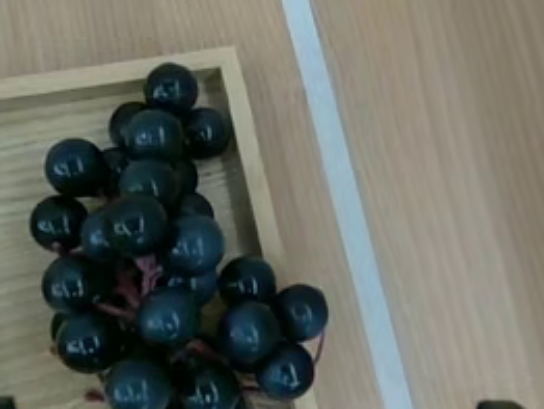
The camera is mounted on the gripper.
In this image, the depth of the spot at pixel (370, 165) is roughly 0.350 meters.
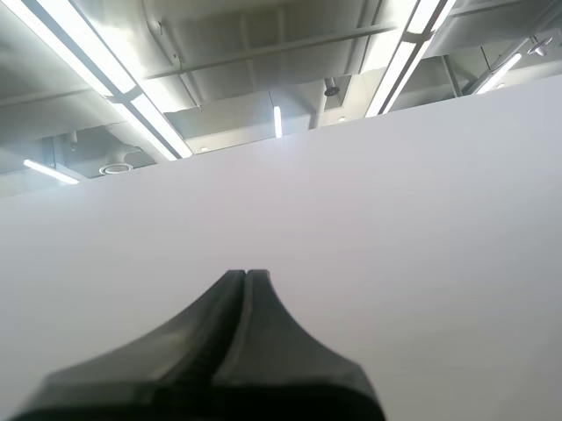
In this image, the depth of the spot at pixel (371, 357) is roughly 0.502 meters.
